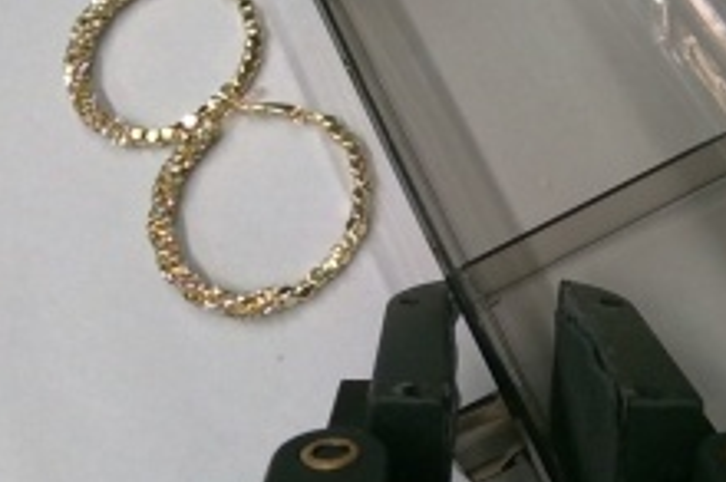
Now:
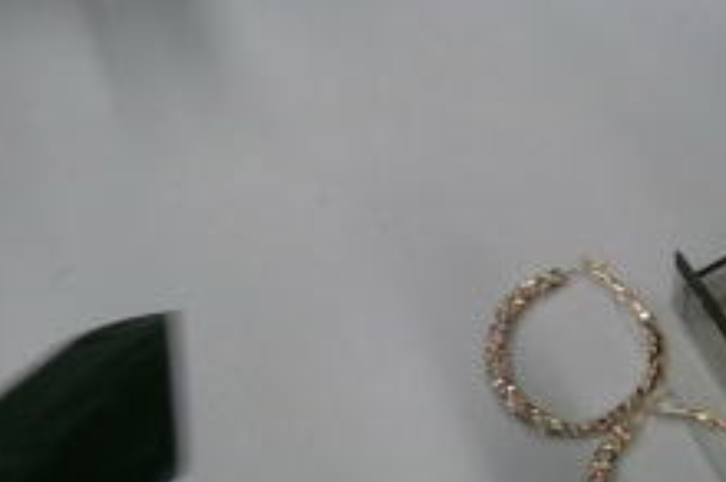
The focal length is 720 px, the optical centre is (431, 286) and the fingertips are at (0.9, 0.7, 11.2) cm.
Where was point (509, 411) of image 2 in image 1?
[87, 124]
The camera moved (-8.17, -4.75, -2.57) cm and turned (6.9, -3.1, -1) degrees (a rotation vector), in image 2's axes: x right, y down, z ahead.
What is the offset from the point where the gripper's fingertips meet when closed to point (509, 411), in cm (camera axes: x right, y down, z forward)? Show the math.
Same point in image 1: (87, 124)
Lens distortion: small
With the camera's turn undone = (87, 124) rotated by (-6.9, 3.1, 1) degrees = (142, 210)
Parallax in x = 142 − 509 = -367 px
Pixels from centre = 142 − 431 = -289 px
Depth = (focal length × move right − pixels from centre × move ahead) / parallax = (720 × (-8.17) − (-289) × (-2.57)) / (-367) = (-5882.4 − 742.73) / (-367) = -6625.13 / (-367) = 18.1 cm
Right of the camera = (x − centre x) × depth / focal length = (509 − 431) × 18.1 / 720 = 2.0 cm
Down from the camera = (y − centre y) × depth / focal length = (411 − 286) × 18.1 / 720 = 3.1 cm
Offset = (right, down, depth) − fingertips = (2.0, 3.1, 18.1) − (0.9, 0.7, 11.2) = (1.1, 2.4, 6.9) cm
Between the fingers? no
